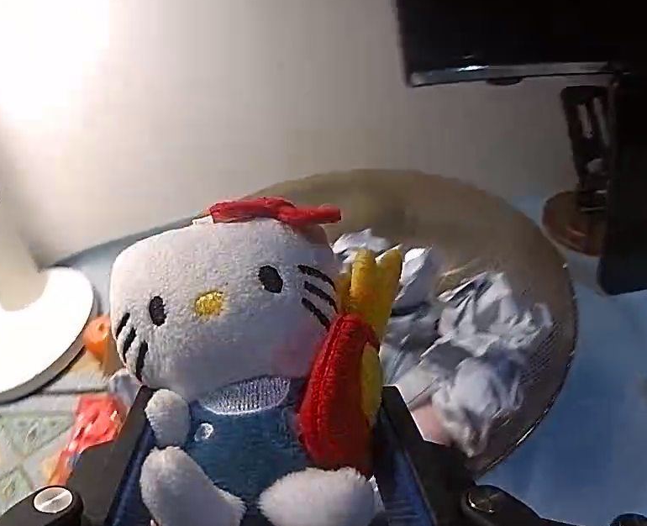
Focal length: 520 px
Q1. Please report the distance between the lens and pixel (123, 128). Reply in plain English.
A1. Seen from the camera, pixel (123, 128) lies at a depth of 40.5 centimeters.

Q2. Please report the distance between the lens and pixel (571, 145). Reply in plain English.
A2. Seen from the camera, pixel (571, 145) lies at a depth of 37.0 centimeters.

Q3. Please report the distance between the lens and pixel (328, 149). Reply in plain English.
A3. Seen from the camera, pixel (328, 149) lies at a depth of 43.0 centimeters.

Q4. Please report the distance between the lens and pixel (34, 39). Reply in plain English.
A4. Seen from the camera, pixel (34, 39) lies at a depth of 34.8 centimeters.

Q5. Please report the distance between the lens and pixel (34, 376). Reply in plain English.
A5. Seen from the camera, pixel (34, 376) lies at a depth of 34.7 centimeters.

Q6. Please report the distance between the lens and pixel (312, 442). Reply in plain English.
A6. Seen from the camera, pixel (312, 442) lies at a depth of 9.6 centimeters.

